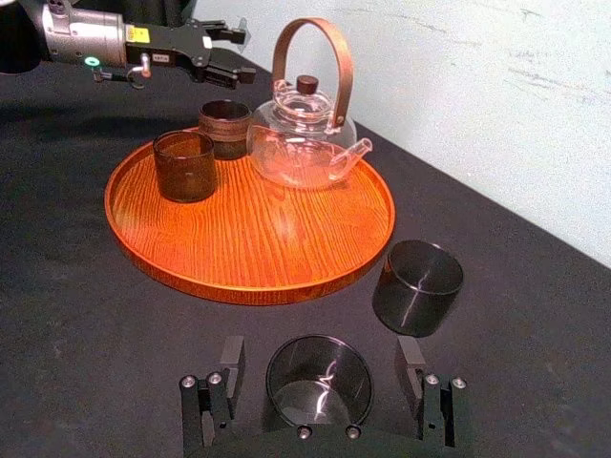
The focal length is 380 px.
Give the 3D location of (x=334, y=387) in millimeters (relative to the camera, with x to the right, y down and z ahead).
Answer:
(19, 111, 271)

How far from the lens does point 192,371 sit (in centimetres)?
27.7

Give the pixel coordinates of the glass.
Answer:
[319,383]

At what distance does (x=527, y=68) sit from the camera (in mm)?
440

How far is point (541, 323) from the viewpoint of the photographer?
1.170 ft

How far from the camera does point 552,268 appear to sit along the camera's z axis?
0.42 m

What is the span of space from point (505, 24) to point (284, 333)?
0.44 metres

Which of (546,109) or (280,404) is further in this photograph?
(546,109)

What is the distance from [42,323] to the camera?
29.2 centimetres

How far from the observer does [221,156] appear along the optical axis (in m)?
0.50

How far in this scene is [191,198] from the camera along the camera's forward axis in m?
0.42

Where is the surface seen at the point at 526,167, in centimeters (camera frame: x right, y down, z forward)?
(28.1, -8.7, 47.9)

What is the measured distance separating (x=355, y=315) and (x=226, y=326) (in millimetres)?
113

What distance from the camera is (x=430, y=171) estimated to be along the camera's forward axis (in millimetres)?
567

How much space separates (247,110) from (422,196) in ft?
0.86

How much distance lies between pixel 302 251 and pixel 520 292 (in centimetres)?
23.0

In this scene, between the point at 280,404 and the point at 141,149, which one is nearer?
the point at 280,404

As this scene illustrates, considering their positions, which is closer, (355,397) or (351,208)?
(355,397)
